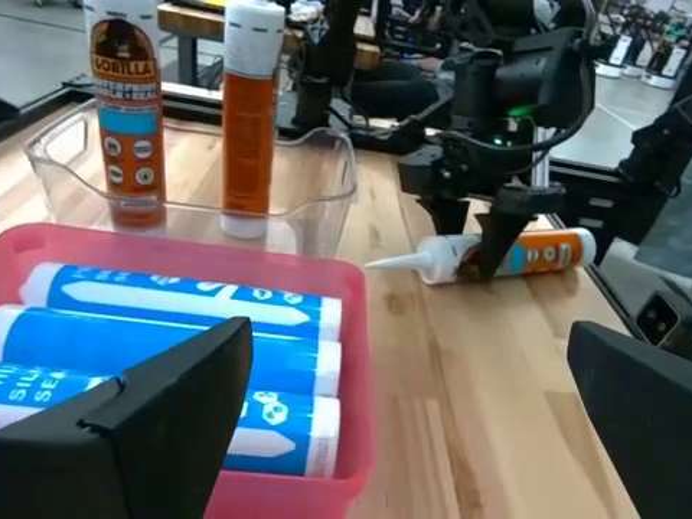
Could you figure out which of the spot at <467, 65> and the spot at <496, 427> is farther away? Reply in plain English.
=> Looks like the spot at <467, 65>.
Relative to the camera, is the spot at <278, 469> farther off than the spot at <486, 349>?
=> No
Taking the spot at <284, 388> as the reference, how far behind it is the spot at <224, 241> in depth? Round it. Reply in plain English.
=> Just about 9 cm.
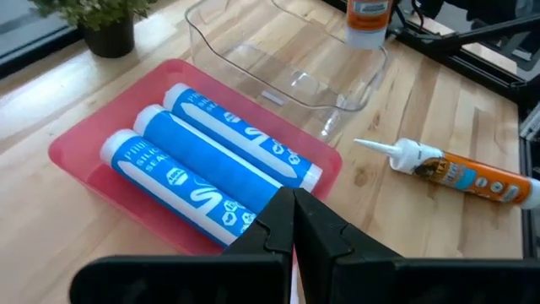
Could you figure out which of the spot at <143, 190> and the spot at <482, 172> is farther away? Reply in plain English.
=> Looks like the spot at <482, 172>.
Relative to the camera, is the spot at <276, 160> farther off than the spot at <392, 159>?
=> No
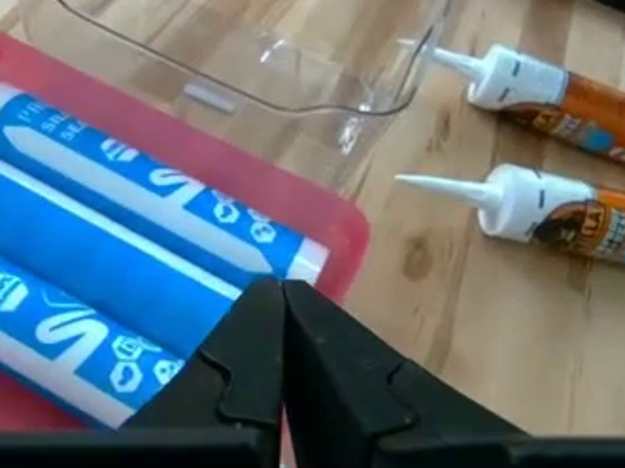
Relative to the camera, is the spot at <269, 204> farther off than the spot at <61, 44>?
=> No
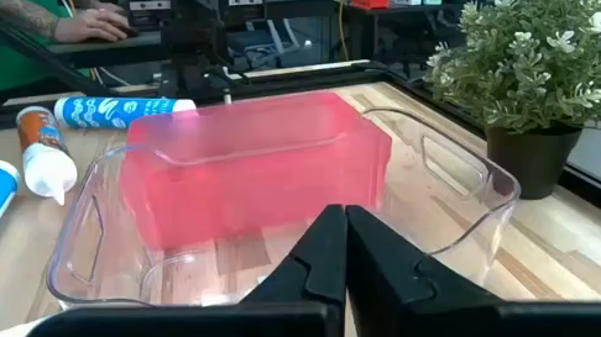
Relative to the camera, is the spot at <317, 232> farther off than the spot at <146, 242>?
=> No
